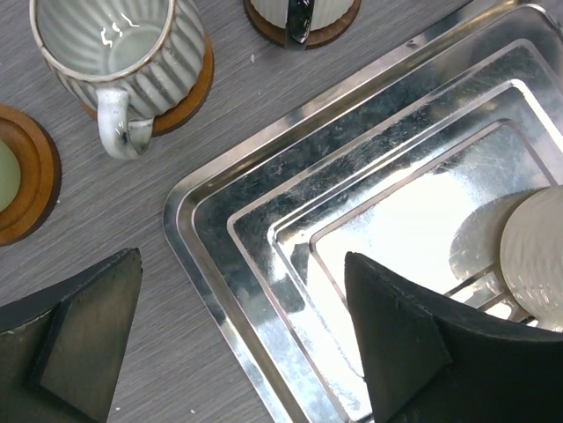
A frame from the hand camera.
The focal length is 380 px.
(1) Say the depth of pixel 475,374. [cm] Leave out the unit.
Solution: 6.8
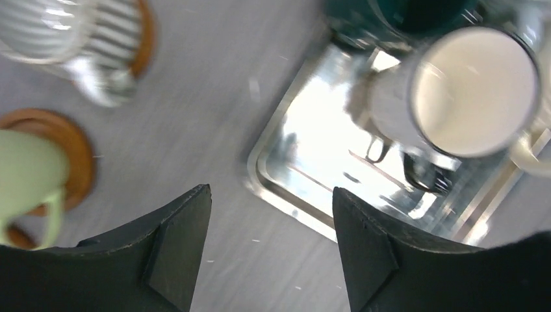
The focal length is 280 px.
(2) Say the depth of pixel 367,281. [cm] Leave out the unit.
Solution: 9.3
